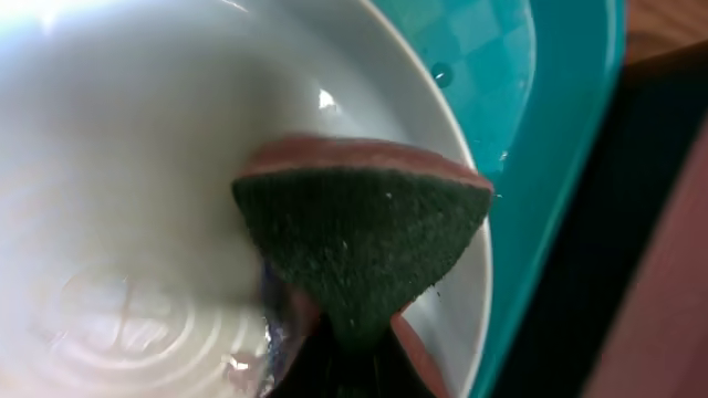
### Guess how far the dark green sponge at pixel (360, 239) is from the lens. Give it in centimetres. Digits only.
6.9

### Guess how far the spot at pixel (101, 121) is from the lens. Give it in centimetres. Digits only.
8.2

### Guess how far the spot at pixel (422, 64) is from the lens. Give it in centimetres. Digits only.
8.8

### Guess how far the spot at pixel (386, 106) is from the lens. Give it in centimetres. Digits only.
9.2

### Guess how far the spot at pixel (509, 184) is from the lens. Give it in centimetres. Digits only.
10.7

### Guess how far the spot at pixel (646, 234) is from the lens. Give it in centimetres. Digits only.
7.8

